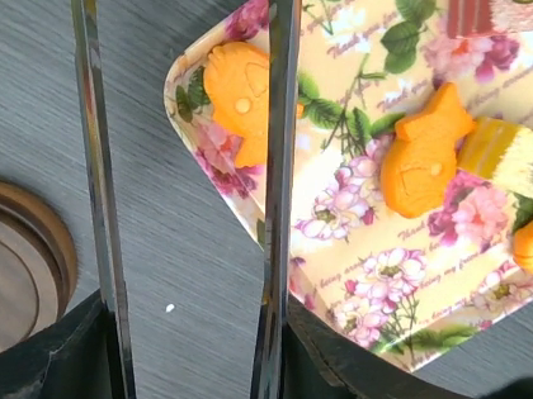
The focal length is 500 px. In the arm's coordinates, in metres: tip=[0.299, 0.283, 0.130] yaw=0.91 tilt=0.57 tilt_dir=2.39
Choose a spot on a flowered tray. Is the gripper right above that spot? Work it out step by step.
Flowered tray: at (410, 288)
Where the gripper would land: (187, 211)
Gap right in the image ≈ 0.124 m
Gap up in the image ≈ -0.044 m
Image right, in the arm's axes = (cos(yaw), sin(yaw)) = (cos(0.91), sin(0.91)) = (0.614, 0.790)
Image up, in the arm's axes = (-sin(yaw), cos(yaw)) = (-0.790, 0.614)
Move = gap right * image right + gap up * image up = 0.124 * (0.614, 0.790) + (-0.044) * (-0.790, 0.614) = (0.111, 0.071) m
Target = tip + move = (0.299, 0.283) + (0.111, 0.071) = (0.410, 0.354) m
Length of the move = sqrt(0.111^2 + 0.071^2) = 0.132 m
Lined up (within 0.02 m)? 0.132 >= 0.02, so no
